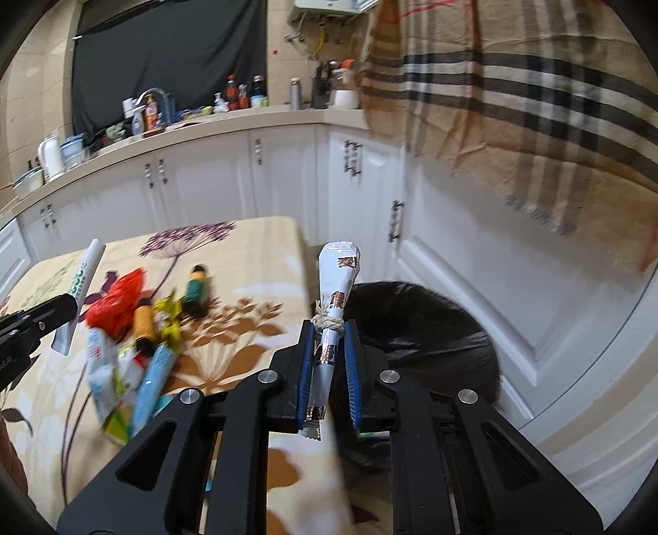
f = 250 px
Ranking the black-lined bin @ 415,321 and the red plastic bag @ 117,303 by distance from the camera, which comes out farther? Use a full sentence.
In this photo, of the black-lined bin @ 415,321 and the red plastic bag @ 117,303, the more distant one is the black-lined bin.
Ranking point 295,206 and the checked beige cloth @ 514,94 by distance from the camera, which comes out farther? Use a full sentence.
In this photo, of point 295,206 and the checked beige cloth @ 514,94, the more distant one is point 295,206.
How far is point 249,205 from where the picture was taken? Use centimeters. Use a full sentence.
Point 249,205 has a depth from the camera of 111.8 centimeters.
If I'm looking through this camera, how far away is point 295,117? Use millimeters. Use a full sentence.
In camera coordinates, point 295,117 has a depth of 937 millimeters.
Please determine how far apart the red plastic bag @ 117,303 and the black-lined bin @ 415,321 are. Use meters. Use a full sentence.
The black-lined bin @ 415,321 lies at a distance from the red plastic bag @ 117,303 of about 0.414 meters.
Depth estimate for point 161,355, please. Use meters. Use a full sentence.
The camera is separated from point 161,355 by 0.166 meters.
